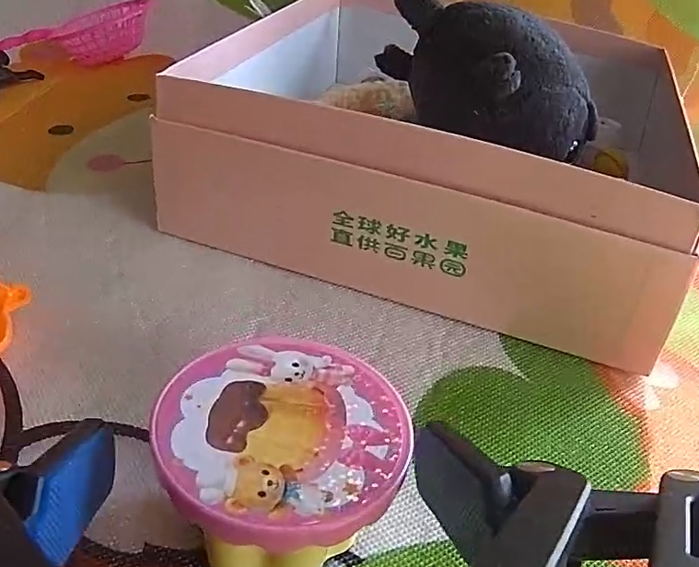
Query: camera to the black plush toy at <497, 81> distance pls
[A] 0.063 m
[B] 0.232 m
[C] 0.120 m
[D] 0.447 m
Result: [B]
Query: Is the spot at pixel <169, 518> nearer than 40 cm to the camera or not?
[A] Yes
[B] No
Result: [A]
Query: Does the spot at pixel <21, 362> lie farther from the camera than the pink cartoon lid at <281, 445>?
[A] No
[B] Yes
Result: [B]
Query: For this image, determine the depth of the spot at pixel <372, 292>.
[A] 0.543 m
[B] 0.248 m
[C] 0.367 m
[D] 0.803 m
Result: [B]
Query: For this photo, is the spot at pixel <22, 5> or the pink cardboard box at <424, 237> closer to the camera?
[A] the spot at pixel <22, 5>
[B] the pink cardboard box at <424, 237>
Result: [B]
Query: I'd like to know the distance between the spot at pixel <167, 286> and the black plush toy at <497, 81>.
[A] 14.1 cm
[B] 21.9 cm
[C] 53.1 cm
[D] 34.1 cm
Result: [A]
